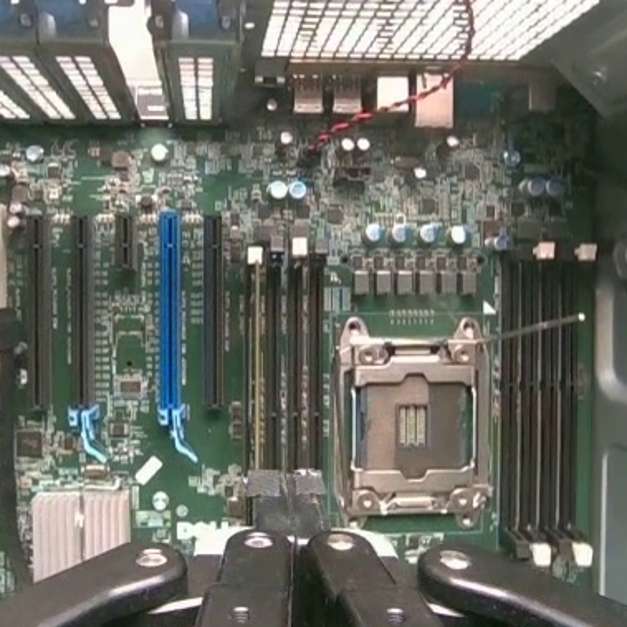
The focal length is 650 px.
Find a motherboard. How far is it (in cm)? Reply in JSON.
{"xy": [181, 318], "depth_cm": 31.2}
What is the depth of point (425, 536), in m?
0.32
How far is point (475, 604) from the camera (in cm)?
9.3
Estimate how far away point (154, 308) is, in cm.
31.4
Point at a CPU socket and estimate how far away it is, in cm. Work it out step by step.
Pixel: (412, 402)
Opposite edges: (412, 339), (412, 513)
Apparent size = 513 - 339 = 174 px
True size ~ 8.5 cm
Depth = focal length * true size / apparent size = 650 * 8.5 / 174 = 31.8 cm
